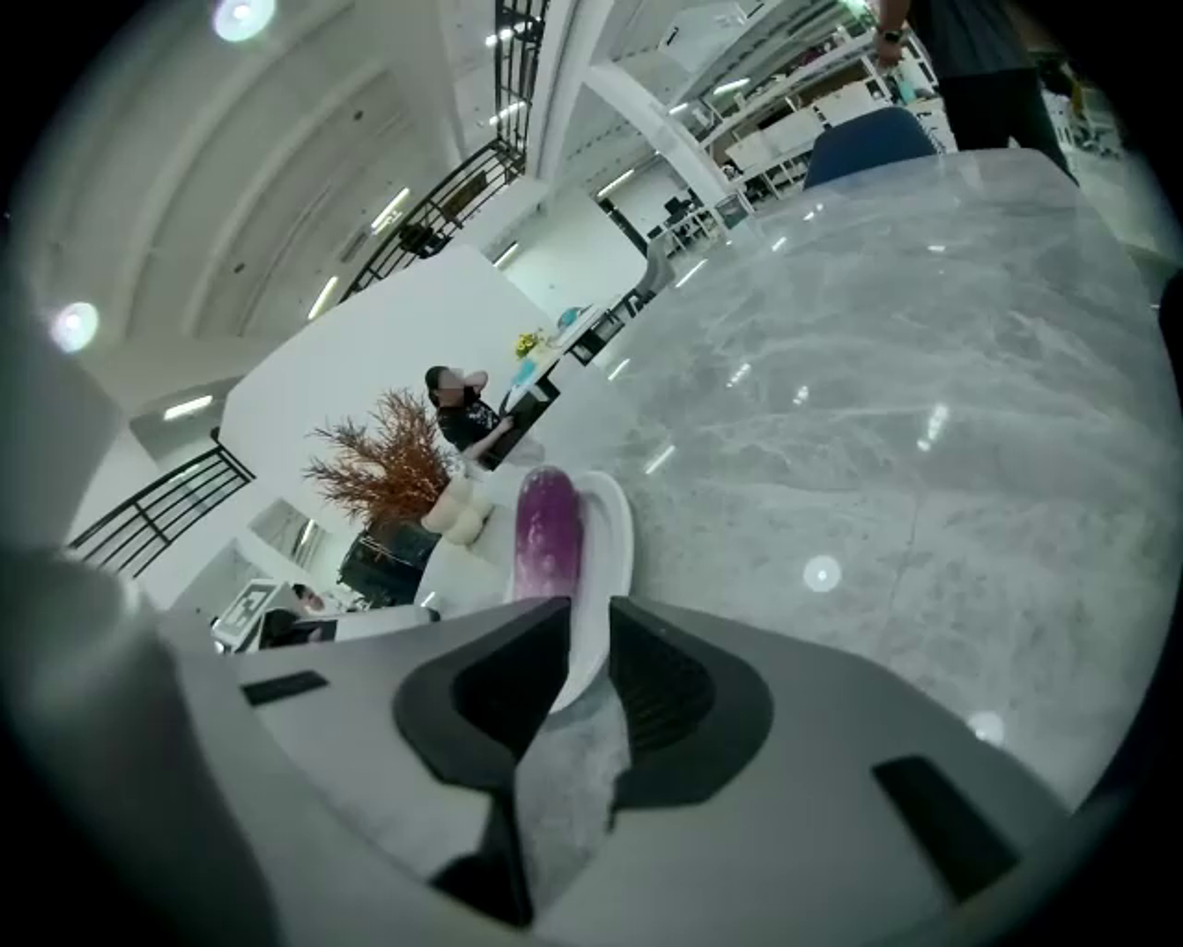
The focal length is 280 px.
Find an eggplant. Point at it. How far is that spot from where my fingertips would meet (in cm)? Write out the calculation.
Where the fingertips would meet: pixel (571, 599), depth ~ 10.7 cm
Eggplant: pixel (546, 535), depth ~ 17.9 cm
Ahead = object depth - fingertip depth = 17.9 - 10.7 = 7.2 cm
Right of the fingertips ~ -2.1 cm
Down from the fingertips ~ -0.9 cm
Total distance = sqrt(ahead**2 + right**2 + down**2) = sqrt(7.2**2 + (-2.1)**2 + (-0.9)**2) = 7.6 cm
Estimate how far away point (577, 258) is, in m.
4.77
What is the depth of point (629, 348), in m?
0.45
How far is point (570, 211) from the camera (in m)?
4.40
